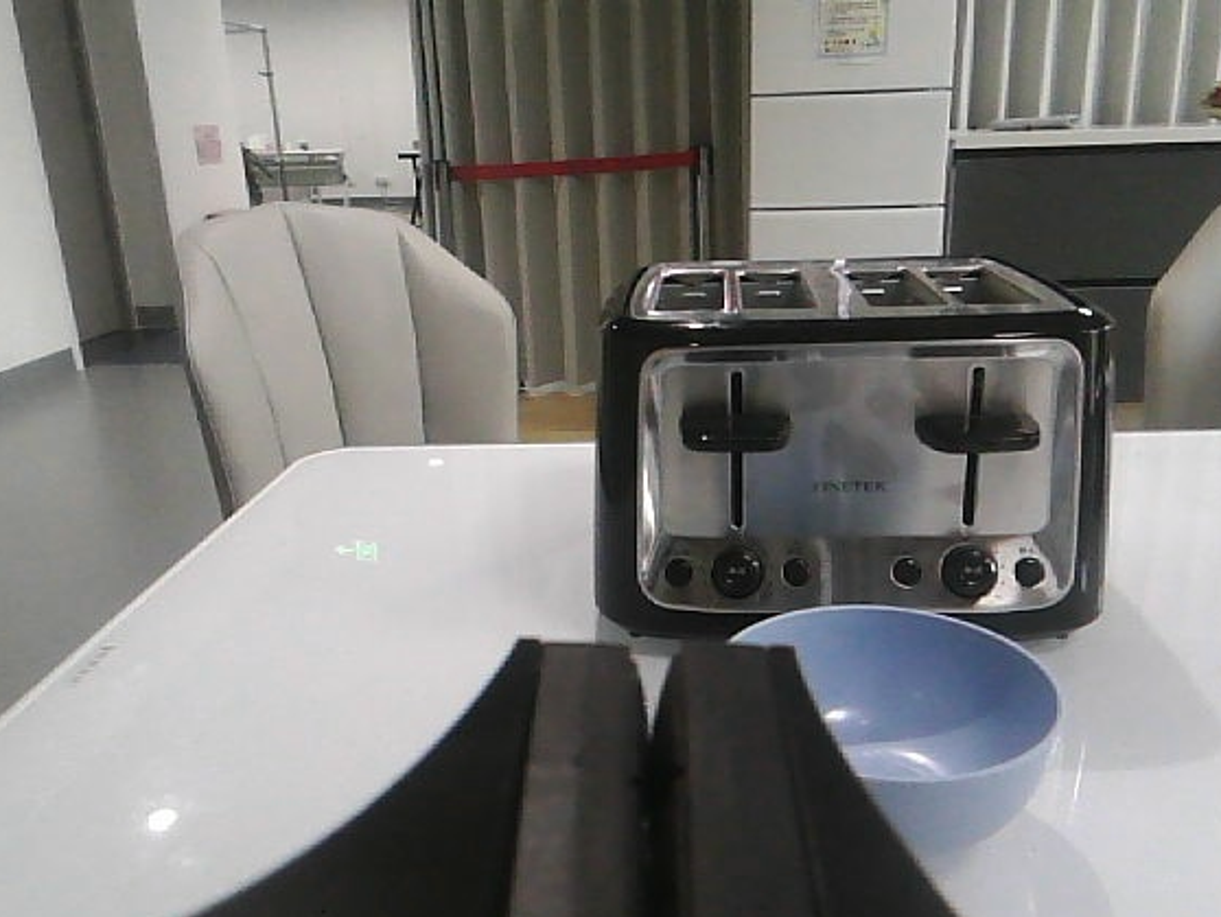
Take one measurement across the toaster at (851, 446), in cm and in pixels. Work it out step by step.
Actual span: about 24.8 cm
Endpoints: (598, 445), (1108, 448)
Span in pixels = sqrt((1108 - 598)^2 + (448 - 445)^2) = 510 px
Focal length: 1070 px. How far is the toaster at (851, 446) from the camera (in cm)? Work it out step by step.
Depth = focal length * actual span / span in pixels = 1070 * 24.8 / 510 = 52.0 cm
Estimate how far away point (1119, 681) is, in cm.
52.9
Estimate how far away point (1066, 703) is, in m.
0.51
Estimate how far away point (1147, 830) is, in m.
0.42
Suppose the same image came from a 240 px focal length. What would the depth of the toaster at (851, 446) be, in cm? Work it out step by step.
Depth = focal length * actual span / span in pixels = 240 * 24.8 / 510 = 11.7 cm
